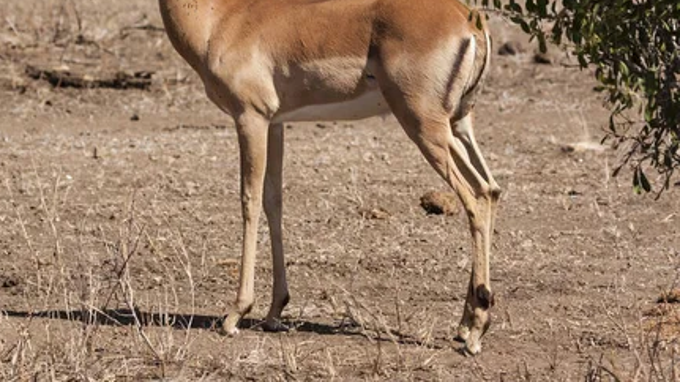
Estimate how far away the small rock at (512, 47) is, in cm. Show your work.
Edge pixels: (497, 50), (523, 50)
Real span ≈ 22.0 cm
Span in pixels = 523 - 497 = 26 px
Focal length ≈ 3110 px
Distance from the camera = focal length · real span / span in pixels = 3110 · 22.0 / 26 = 2631.5 cm
